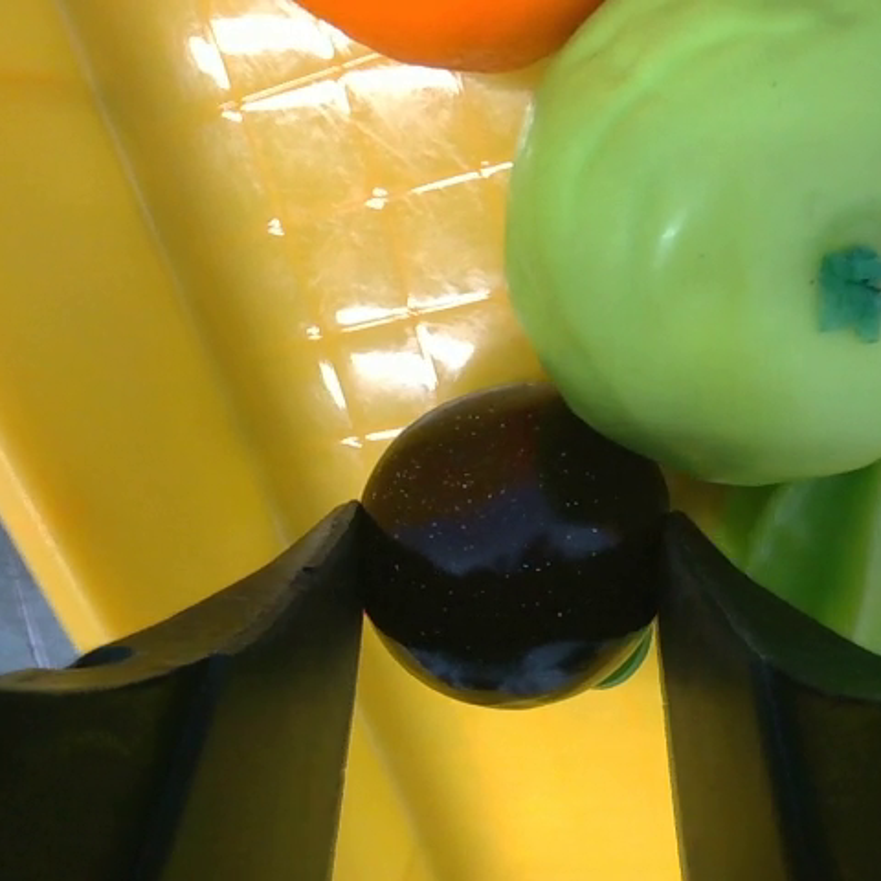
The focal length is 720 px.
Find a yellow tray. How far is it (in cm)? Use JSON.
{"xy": [221, 219], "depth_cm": 16.9}
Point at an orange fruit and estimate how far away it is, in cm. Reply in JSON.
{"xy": [461, 35], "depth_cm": 10.9}
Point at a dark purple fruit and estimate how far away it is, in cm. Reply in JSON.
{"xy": [511, 546], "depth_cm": 12.2}
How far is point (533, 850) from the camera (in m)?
0.235
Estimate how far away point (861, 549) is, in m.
0.129
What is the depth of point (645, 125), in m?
0.089
